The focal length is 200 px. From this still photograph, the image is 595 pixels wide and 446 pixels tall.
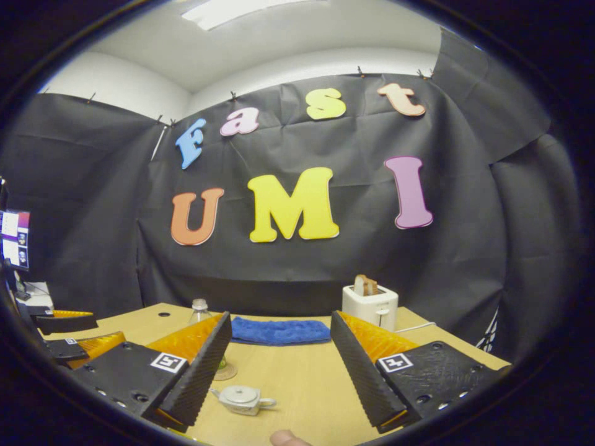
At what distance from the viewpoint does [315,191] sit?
0.752 meters

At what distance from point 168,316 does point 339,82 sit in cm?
161.6

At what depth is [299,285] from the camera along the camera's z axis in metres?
0.688

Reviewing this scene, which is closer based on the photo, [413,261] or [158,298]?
[413,261]

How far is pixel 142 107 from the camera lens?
1.018 metres

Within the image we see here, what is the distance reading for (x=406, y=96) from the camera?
2.253ft

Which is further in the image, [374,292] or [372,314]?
[374,292]

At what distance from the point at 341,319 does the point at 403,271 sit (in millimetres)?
624

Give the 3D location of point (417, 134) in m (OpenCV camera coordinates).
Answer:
(0.513, -0.425, 0.644)

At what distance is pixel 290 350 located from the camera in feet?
1.459

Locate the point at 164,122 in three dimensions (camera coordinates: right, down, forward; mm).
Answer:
(-1041, -934, 1122)

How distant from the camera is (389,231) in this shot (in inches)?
25.29

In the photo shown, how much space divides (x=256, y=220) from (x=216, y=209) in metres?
0.215

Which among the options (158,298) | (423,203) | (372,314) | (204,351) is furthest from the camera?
(158,298)

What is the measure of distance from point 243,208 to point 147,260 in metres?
0.663

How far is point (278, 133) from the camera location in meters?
0.861

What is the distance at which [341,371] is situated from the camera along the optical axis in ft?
1.034

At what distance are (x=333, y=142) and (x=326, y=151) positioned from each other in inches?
2.37

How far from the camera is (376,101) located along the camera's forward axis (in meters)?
0.751

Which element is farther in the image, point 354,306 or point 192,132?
point 192,132

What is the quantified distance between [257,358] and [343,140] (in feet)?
3.073

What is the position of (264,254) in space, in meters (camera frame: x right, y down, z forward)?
(-0.126, 0.136, 0.742)

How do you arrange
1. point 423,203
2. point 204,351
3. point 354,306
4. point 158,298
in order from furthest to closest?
point 158,298, point 423,203, point 354,306, point 204,351
